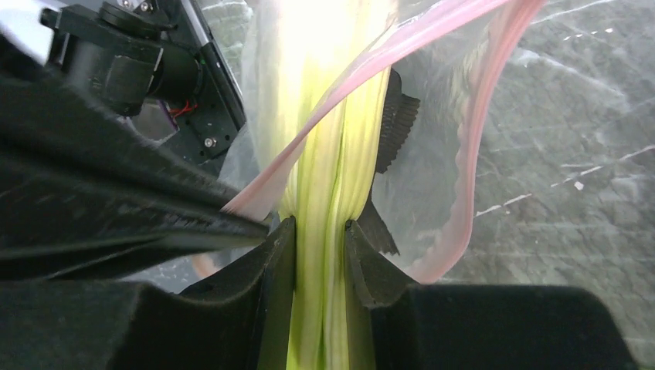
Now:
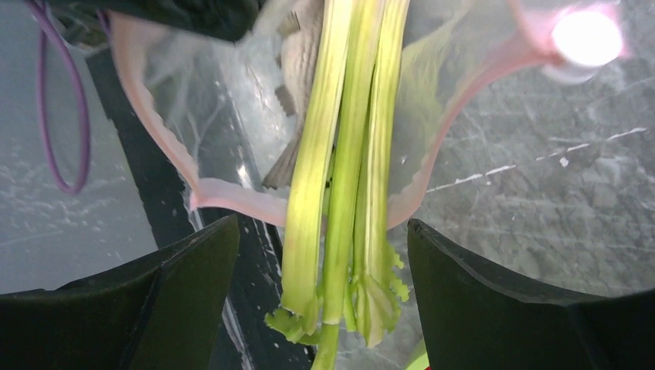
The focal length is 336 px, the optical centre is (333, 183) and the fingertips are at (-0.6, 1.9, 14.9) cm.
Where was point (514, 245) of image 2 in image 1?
[541, 266]
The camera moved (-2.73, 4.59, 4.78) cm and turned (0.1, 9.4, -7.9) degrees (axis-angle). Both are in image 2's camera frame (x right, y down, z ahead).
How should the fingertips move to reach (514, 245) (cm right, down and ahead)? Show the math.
In image 1: (541, 266)
Lens distortion: small
With the camera's turn undone = (541, 266) rotated by (-0.1, -9.4, 7.9) degrees = (460, 282)
Shift in x = 460 - 514 = -54 px
Pixels from centre = 460 - 333 = 127 px
Depth = (focal length × move right - pixels from centre × move ahead) / shift = (336 × (-2.73) - 127 × 4.78) / (-54) = (-917.28 - 607.06) / (-54) = -1524.34 / (-54) = 28.2 cm
Right of the camera = (x - centre x) × depth / focal length = (514 - 333) × 28.2 / 336 = 15.2 cm
Down from the camera = (y - centre y) × depth / focal length = (245 - 183) × 28.2 / 336 = 5.2 cm
Offset = (right, down, depth) - fingertips = (15.2, 5.2, 28.2) - (-0.6, 1.9, 14.9) = (15.8, 3.3, 13.3) cm
Would closing now pinch that exact spot? no
